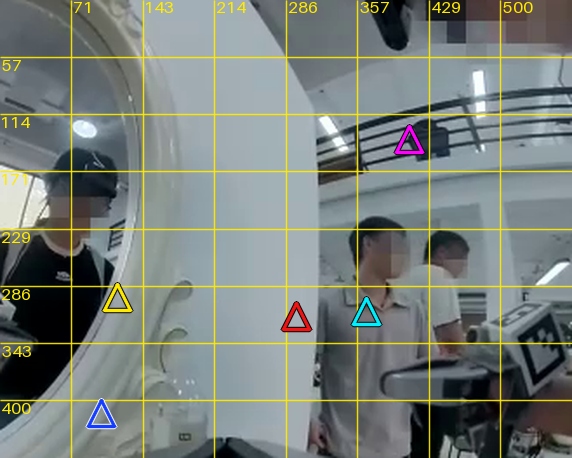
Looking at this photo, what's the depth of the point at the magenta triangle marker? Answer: 2.97 metres
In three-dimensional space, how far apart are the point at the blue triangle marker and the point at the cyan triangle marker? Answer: 0.70 metres
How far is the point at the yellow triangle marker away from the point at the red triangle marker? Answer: 0.51 metres
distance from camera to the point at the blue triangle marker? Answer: 0.17 metres
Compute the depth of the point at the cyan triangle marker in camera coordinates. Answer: 0.73 metres
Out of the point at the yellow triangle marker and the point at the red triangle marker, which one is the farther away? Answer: the point at the red triangle marker
